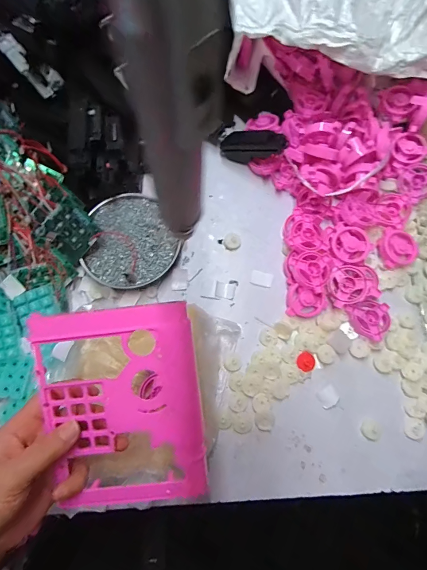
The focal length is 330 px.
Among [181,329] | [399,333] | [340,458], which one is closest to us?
[181,329]

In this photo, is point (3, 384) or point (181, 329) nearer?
point (181, 329)

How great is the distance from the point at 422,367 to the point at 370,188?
23.7 cm

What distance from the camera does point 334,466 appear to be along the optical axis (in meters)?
0.375

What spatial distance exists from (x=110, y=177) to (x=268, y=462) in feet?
1.355

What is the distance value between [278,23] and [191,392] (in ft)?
1.416

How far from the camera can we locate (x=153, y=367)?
26.1 centimetres

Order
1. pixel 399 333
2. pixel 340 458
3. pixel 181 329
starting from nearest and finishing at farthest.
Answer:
pixel 181 329 → pixel 340 458 → pixel 399 333

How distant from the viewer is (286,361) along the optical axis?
1.340 feet

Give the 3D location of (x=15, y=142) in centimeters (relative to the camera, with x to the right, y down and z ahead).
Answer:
(-27.1, -19.4, 44.7)

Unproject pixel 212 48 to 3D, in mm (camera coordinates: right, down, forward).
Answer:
(0, -85, 117)

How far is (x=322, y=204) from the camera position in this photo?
44.9 centimetres

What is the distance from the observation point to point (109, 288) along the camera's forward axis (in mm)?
424

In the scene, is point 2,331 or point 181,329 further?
point 2,331

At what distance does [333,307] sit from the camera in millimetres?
427

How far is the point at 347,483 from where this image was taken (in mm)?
370

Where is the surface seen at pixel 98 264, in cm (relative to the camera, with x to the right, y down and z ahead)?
(-15.5, -2.8, 44.1)

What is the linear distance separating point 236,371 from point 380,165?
1.059ft

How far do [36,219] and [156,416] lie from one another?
0.325 meters

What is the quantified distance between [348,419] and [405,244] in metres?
0.239

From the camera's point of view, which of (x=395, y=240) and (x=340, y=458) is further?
(x=395, y=240)

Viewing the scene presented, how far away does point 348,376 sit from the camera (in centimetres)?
40.3

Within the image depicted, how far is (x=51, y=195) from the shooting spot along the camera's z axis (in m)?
0.439
